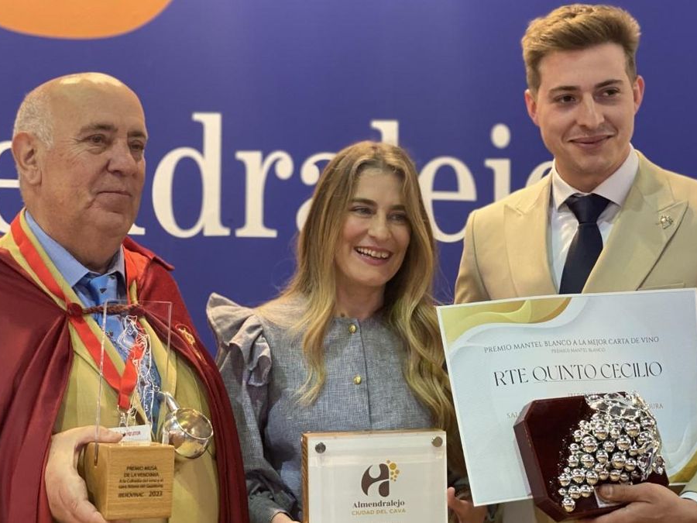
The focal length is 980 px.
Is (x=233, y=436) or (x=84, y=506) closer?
(x=84, y=506)

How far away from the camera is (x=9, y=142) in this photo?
3724 millimetres

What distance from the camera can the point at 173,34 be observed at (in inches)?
148

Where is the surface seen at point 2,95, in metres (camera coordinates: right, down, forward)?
(-1.29, -0.62, 3.69)

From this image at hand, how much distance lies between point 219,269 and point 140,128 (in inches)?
48.6

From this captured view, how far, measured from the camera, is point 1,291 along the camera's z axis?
7.88ft

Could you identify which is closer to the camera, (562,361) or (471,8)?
(562,361)

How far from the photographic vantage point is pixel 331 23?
380cm

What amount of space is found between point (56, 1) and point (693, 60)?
246 cm

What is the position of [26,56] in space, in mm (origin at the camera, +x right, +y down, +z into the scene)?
(-1206, -769, 3703)

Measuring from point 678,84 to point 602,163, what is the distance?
1.55 metres

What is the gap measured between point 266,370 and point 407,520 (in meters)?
0.59

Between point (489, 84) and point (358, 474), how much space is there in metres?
2.07

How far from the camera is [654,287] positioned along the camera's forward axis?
2.38 m

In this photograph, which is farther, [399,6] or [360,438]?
[399,6]

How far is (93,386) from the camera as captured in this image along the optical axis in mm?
2383

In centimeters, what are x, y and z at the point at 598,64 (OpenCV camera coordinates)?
(64, -51, 252)

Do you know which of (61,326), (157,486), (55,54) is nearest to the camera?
(157,486)

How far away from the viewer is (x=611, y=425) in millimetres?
2054

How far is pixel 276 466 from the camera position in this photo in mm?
2627

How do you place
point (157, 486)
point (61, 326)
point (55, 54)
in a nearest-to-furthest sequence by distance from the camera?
point (157, 486), point (61, 326), point (55, 54)

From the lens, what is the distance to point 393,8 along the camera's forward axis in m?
3.82

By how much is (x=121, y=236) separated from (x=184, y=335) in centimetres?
31
